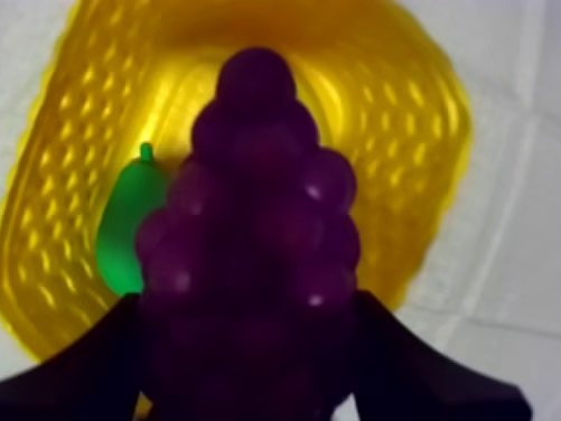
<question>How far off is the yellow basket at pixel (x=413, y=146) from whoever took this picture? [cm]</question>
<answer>Approx. 21.2 cm</answer>
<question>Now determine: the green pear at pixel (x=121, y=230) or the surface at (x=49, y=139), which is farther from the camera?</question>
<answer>The green pear at pixel (x=121, y=230)</answer>
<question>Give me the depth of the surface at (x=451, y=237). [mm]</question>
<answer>Approx. 290 mm</answer>
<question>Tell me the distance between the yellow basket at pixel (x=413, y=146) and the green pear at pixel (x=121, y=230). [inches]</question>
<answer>Approx. 6.1 in</answer>
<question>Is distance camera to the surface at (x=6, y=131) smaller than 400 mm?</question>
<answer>Yes</answer>
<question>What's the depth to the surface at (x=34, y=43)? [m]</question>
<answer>Approx. 0.231 m</answer>
